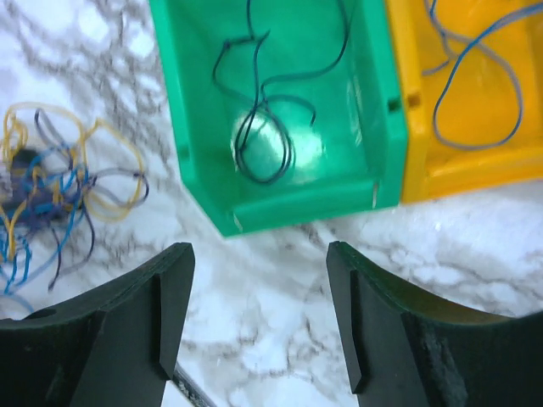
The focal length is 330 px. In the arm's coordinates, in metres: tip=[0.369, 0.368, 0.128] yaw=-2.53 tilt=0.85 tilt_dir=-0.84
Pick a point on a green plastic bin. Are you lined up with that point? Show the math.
Green plastic bin: at (345, 170)
Spot straight below the gripper: (279, 231)
Gap right in the picture ≈ 0.046 m
Gap up in the picture ≈ 0.042 m
Picture right, in the arm's axes = (cos(yaw), sin(yaw)) = (cos(-2.53), sin(-2.53)) = (-0.819, -0.574)
Picture up, in the arm's axes = (-sin(yaw), cos(yaw)) = (0.574, -0.819)
Move = gap right * picture right + gap up * picture up = 0.046 * (-0.819, -0.574) + 0.042 * (0.574, -0.819) = (-0.014, -0.061) m
New position = tip + move = (0.369, 0.368) + (-0.014, -0.061) = (0.355, 0.307) m
Distance to move = sqrt((-0.014)^2 + (-0.061)^2) = 0.063 m
Lined up (within 0.02 m)? 0.063 >= 0.02, so no
